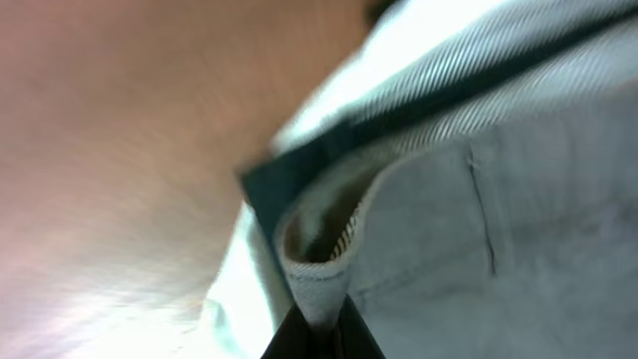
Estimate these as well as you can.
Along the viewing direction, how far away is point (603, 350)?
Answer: 17.7 centimetres.
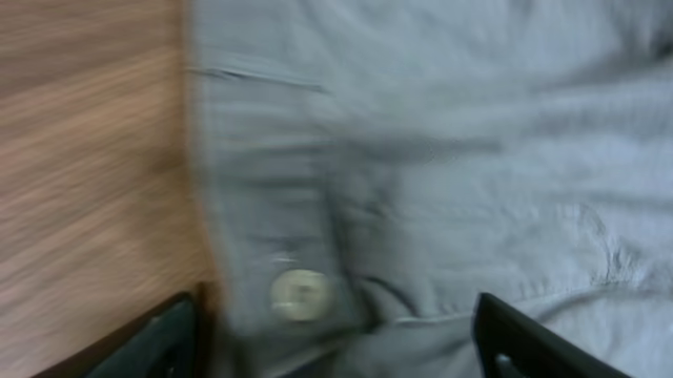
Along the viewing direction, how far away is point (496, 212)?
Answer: 17.6 centimetres.
